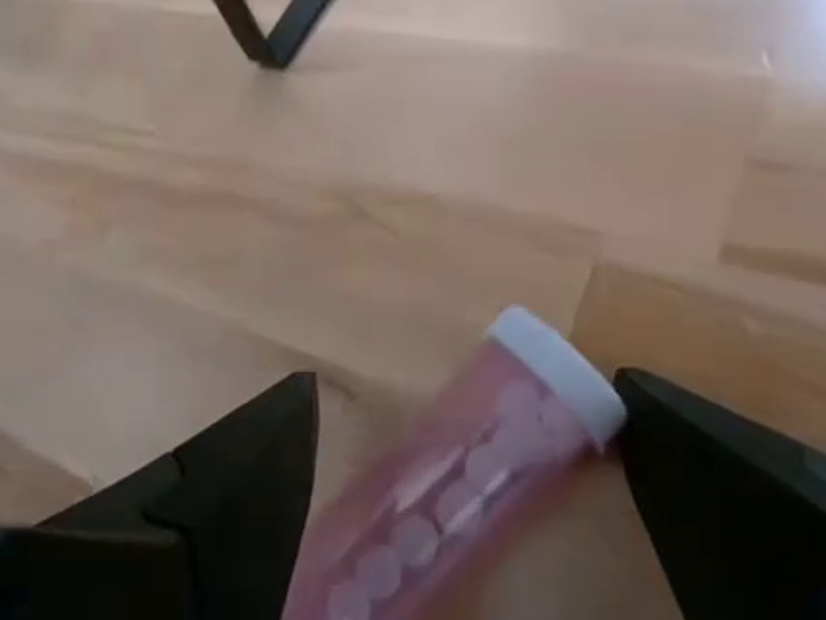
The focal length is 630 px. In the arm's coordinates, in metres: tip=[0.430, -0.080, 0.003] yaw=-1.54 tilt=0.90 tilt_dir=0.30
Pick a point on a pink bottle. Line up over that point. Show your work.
Pink bottle: at (526, 413)
Spot straight below the gripper: (485, 404)
Gap right in the picture ≈ 0.007 m
Gap up in the picture ≈ -0.003 m
Picture right, in the arm's axes = (cos(yaw), sin(yaw)) = (cos(-1.54), sin(-1.54)) = (0.031, -1.000)
Picture up, in the arm's axes = (-sin(yaw), cos(yaw)) = (1.000, 0.031)
Move = gap right × picture right + gap up × picture up = 0.007 × (0.031, -1.000) + (-0.003) × (1.000, 0.031) = (-0.003, -0.007) m
Goal = tip + move = (0.430, -0.080) + (-0.003, -0.007) = (0.427, -0.087) m
Length of the move = √((-0.003)² + (-0.007)²) = 0.008 m
Lined up to begin with (within 0.02 m)? 0.008 < 0.02, so yes
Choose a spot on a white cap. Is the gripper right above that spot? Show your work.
White cap: at (578, 384)
Spot straight below the gripper: (485, 404)
Gap right in the picture ≈ 0.016 m
Gap up in the picture ≈ 0.002 m
Picture right, in the arm's axes = (cos(yaw), sin(yaw)) = (cos(-1.54), sin(-1.54)) = (0.031, -1.000)
Picture up, in the arm's axes = (-sin(yaw), cos(yaw)) = (1.000, 0.031)
Move = gap right × picture right + gap up × picture up = 0.016 × (0.031, -1.000) + 0.002 × (1.000, 0.031) = (0.002, -0.016) m
Goal = tip + move = (0.430, -0.080) + (0.002, -0.016) = (0.432, -0.096) m
Length of the move = √(0.002² + (-0.016)²) = 0.016 m
Lined up (within 0.02 m)? 0.016 < 0.02, so yes
